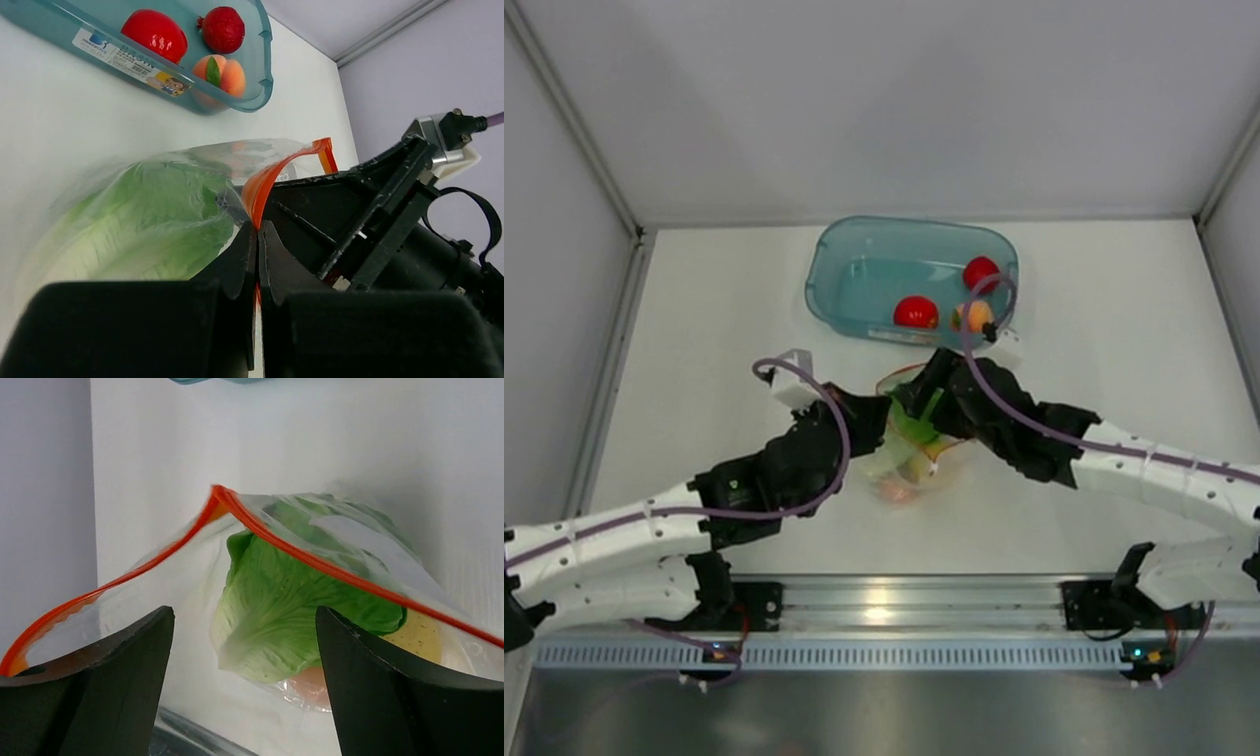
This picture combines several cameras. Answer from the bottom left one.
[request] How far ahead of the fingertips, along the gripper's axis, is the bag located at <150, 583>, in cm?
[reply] approx. 21.5 cm
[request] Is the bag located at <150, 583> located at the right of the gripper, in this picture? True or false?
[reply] false
